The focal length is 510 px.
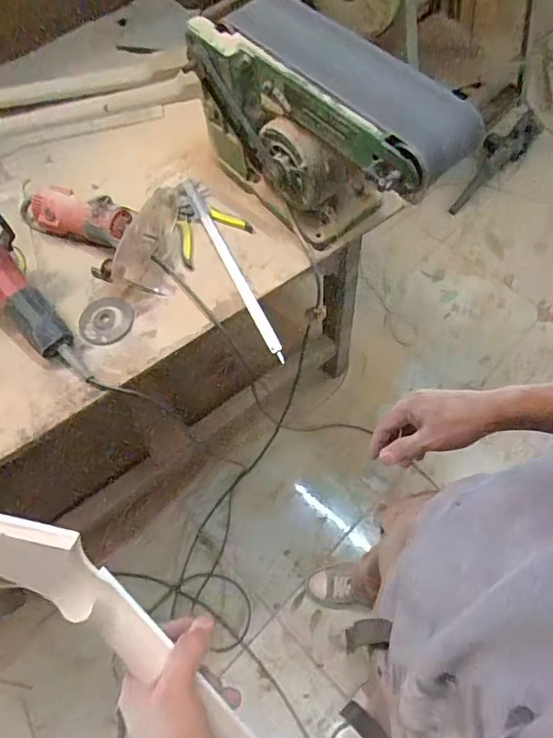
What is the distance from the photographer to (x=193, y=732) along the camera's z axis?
347 millimetres

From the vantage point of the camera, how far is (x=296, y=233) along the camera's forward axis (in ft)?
2.879

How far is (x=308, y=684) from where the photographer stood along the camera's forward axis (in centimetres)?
119.2

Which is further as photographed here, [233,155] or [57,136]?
[57,136]

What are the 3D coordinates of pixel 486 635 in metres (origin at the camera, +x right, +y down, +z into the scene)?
(0.121, 0.154, 0.296)

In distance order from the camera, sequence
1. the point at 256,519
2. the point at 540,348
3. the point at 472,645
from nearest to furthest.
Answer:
the point at 472,645, the point at 256,519, the point at 540,348

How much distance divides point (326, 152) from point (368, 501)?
96.1 centimetres

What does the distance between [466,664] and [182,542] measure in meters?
1.117

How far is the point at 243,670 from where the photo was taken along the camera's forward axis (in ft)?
3.943

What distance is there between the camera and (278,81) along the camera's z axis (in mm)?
671

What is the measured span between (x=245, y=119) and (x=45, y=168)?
1.549 ft

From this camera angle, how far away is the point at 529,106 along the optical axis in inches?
64.54

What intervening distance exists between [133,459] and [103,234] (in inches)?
26.02

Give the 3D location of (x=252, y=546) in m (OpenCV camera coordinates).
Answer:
(-0.064, 0.465, 1.338)

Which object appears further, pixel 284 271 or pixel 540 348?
pixel 540 348

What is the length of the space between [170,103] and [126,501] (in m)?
0.931

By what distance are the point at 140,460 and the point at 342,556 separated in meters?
0.578

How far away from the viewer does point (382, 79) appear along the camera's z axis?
0.738m

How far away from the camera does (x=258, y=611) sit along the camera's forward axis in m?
1.250

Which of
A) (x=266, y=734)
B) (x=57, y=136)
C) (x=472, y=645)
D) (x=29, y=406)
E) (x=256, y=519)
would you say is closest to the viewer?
(x=472, y=645)

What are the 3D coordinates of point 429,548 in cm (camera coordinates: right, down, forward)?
(13.2, 15.4, 44.0)

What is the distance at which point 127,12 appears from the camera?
3.745 ft

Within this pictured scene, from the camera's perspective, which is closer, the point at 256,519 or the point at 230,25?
the point at 230,25
